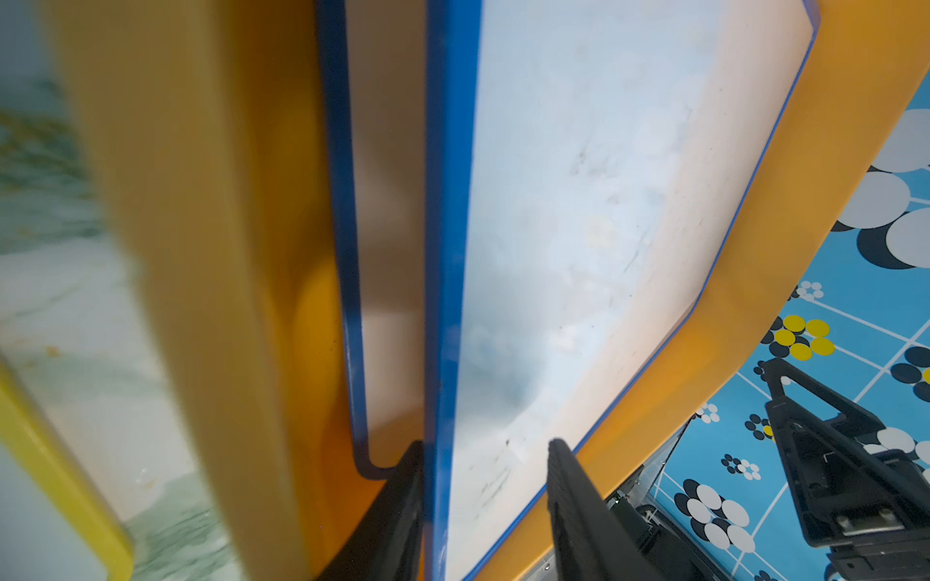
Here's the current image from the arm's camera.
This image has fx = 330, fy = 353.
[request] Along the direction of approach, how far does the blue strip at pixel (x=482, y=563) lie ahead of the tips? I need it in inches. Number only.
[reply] 0.3
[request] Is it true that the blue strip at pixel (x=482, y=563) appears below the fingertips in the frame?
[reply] yes
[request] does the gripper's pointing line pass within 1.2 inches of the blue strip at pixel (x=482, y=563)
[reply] no
